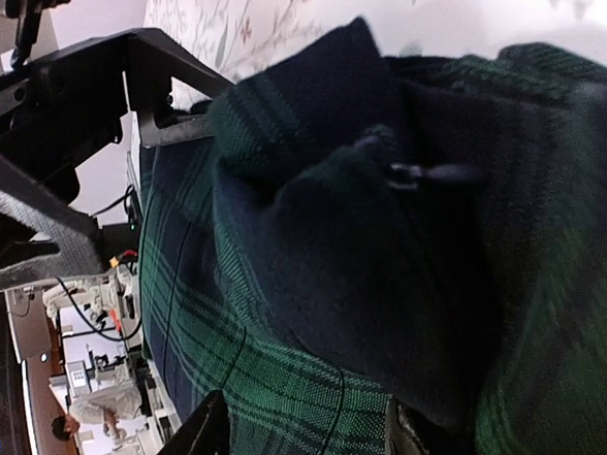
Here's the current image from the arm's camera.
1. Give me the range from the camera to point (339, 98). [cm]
8.3
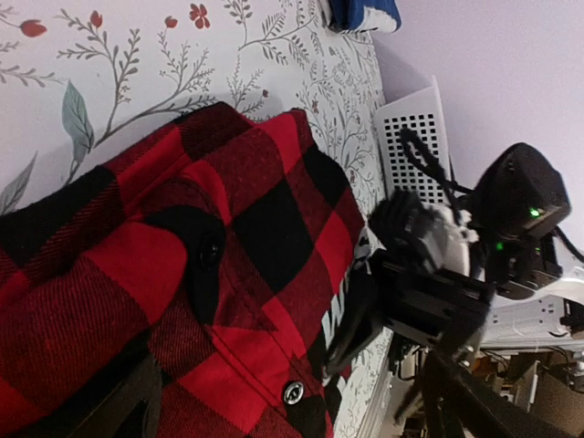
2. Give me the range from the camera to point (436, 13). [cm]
49.9
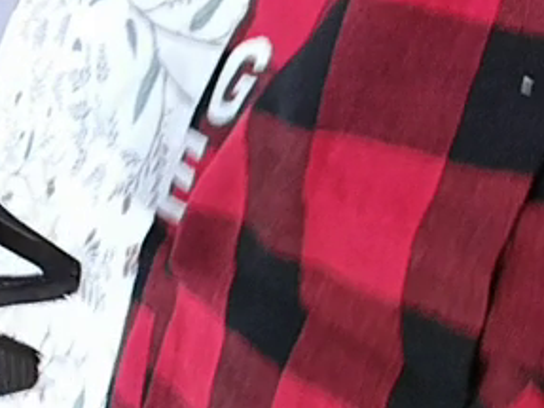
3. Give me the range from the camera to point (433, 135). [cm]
16.0
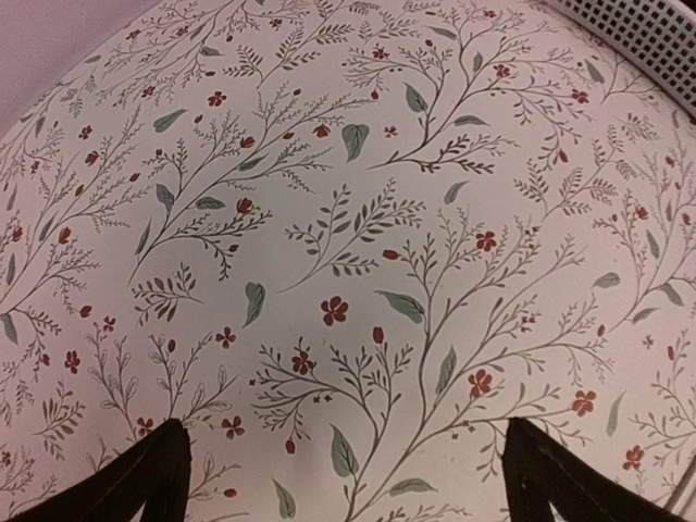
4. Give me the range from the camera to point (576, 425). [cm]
18.2
